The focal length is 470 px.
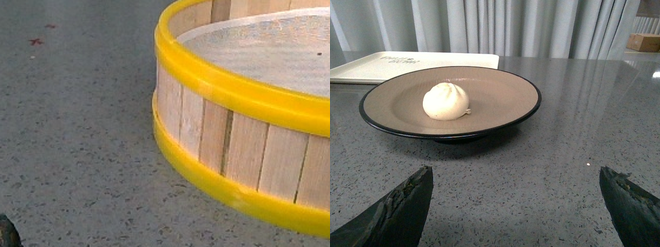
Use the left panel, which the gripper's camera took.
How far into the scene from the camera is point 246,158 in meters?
0.215

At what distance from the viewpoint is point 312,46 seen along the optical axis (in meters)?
0.361

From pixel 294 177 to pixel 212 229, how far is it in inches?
1.75

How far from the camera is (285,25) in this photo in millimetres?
376

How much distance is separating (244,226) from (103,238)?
66 mm

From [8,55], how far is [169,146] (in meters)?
0.210

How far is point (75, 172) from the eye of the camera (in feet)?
0.830

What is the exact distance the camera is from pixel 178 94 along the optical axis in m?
0.238

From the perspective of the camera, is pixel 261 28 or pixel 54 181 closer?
pixel 54 181

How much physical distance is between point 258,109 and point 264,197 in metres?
0.043

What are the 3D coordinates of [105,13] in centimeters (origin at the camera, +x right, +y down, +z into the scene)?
(-6.6, -12.2, 53.4)

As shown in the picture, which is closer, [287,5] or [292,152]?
[292,152]

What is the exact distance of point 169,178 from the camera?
0.824 feet

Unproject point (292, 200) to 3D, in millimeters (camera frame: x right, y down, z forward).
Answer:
(58, 35, 211)

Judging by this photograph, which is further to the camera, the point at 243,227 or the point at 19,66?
the point at 19,66

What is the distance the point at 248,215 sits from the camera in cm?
22.5

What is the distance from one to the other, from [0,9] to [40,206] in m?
0.365

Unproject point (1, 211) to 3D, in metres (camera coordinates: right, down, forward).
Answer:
(-0.077, 0.042, 0.222)

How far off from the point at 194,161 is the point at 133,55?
197 mm

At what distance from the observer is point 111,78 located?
14.49 inches

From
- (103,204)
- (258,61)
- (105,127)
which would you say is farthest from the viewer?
(258,61)

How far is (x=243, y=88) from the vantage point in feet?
0.664

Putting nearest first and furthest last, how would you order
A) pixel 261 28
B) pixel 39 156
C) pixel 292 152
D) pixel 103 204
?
pixel 292 152 → pixel 103 204 → pixel 39 156 → pixel 261 28
